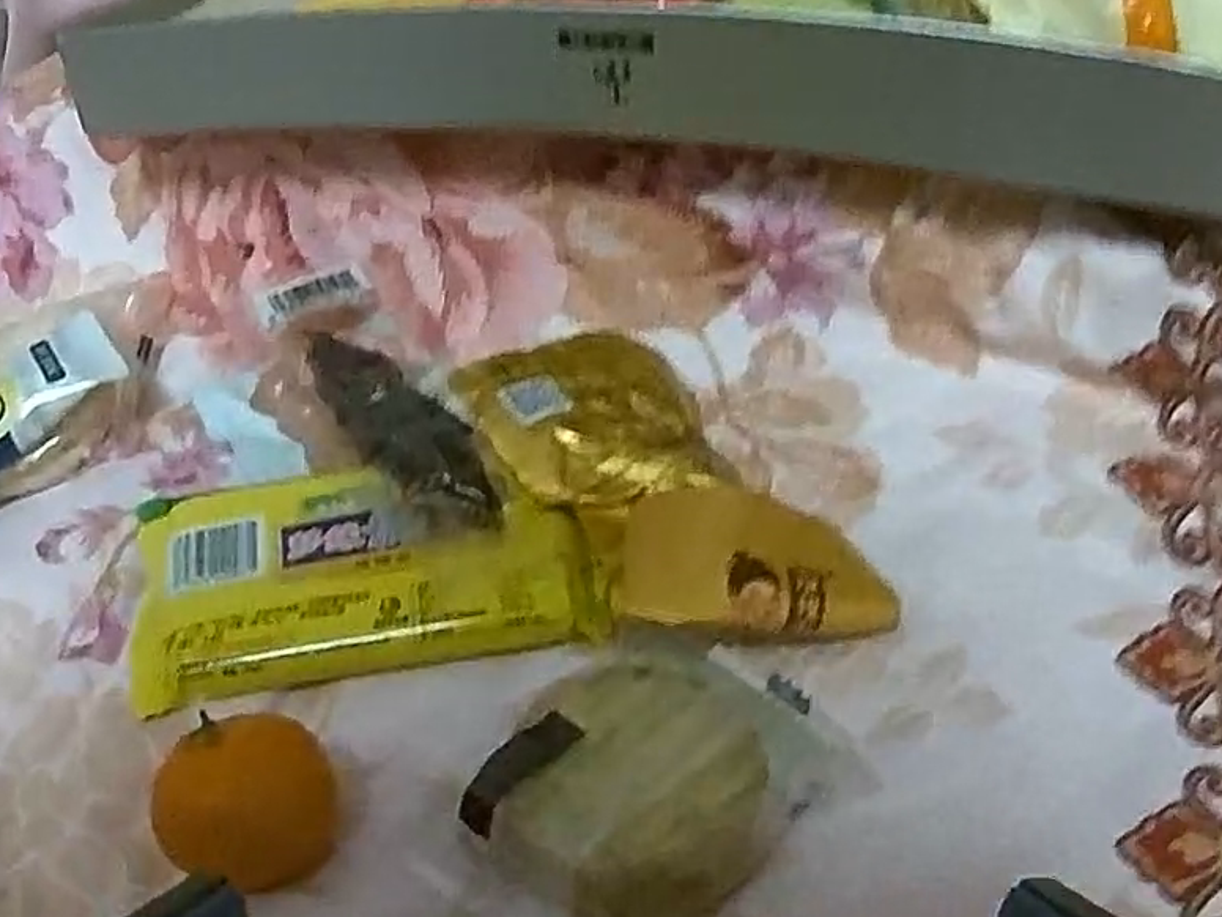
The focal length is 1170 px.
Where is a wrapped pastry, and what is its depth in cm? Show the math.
Pixel: (655, 804)
Endpoints: (548, 900), (746, 679)
Size in the image = √((746 − 548)² + (900 − 679)²) = 297 px
Physical size ≈ 5.5 cm
Distance from the camera = focal length × physical size ÷ size in the image = 1170 × 5.5 ÷ 297 = 21.7 cm
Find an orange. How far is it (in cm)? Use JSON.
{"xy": [246, 804], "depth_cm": 20.1}
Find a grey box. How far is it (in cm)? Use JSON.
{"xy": [703, 98], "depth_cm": 25.2}
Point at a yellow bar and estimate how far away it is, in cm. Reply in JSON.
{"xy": [356, 599], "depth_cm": 24.8}
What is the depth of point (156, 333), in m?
0.34
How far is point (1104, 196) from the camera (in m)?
0.24
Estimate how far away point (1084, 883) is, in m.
0.20
